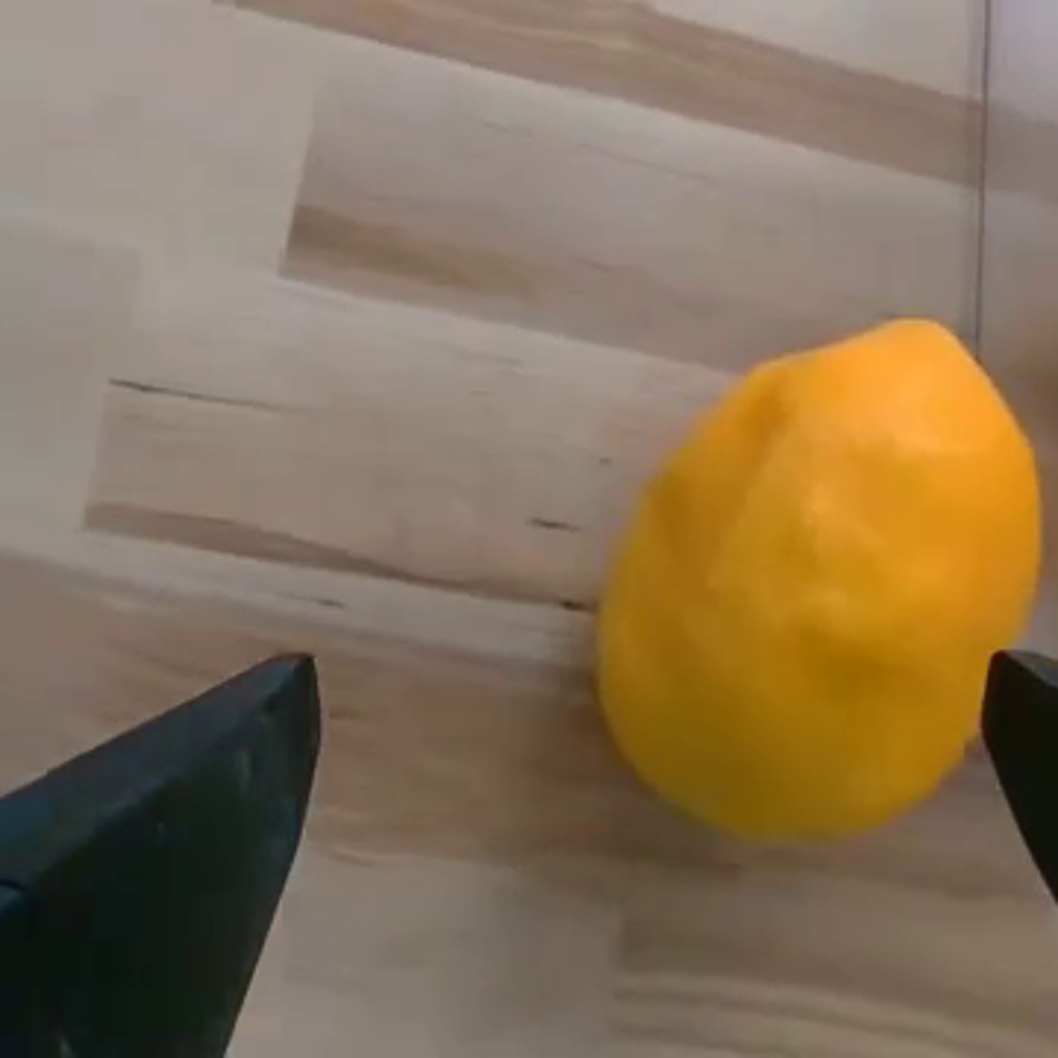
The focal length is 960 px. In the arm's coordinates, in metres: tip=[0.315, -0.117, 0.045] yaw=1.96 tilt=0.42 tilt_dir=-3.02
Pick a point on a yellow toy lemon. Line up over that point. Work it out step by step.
Yellow toy lemon: at (830, 553)
Where the gripper would land: (634, 674)
Offset right in the image ≈ 0.023 m
Offset up in the image ≈ 0.017 m
Image right, in the arm's axes = (cos(yaw), sin(yaw)) = (cos(1.96), sin(1.96)) = (-0.379, 0.925)
Image up, in the arm's axes = (-sin(yaw), cos(yaw)) = (-0.925, -0.379)
Move = offset right × image right + offset up × image up = 0.023 × (-0.379, 0.925) + 0.017 × (-0.925, -0.379) = (-0.024, 0.015) m
Goal = tip + move = (0.315, -0.117) + (-0.024, 0.015) = (0.291, -0.102) m
Length of the move = √((-0.024)² + 0.015²) = 0.028 m
Lined up already (within 0.02 m)? 0.028 ≥ 0.02, so no
